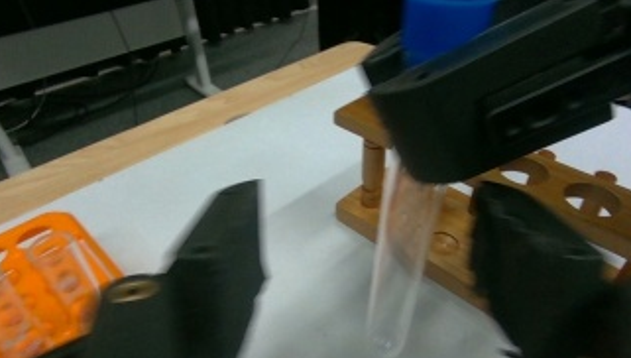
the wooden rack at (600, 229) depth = 6.5 in
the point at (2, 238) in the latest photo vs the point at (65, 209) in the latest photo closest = The point at (2, 238) in the latest photo
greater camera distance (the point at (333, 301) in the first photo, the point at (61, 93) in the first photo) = The point at (61, 93) in the first photo
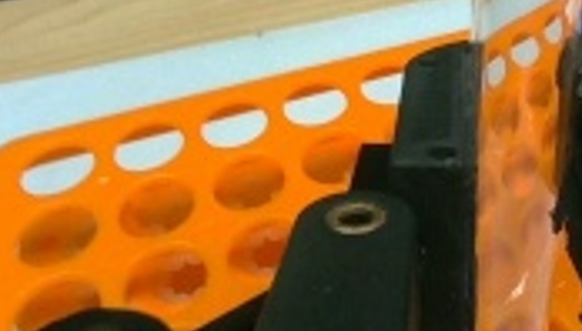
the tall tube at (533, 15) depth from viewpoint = 2.8 in
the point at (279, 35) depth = 12.4 in
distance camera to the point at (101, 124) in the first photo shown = 67.0 in
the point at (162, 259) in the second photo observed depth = 7.1 in
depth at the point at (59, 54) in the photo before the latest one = 58.6 in
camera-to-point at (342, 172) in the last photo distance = 7.7 in
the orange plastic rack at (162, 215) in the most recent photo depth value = 7.8 in
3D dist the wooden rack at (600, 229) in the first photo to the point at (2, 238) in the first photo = 11.4 in
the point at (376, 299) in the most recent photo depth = 2.4 in
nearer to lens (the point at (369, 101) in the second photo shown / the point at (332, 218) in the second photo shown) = The point at (332, 218) in the second photo shown
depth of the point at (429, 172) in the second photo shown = 2.9 in
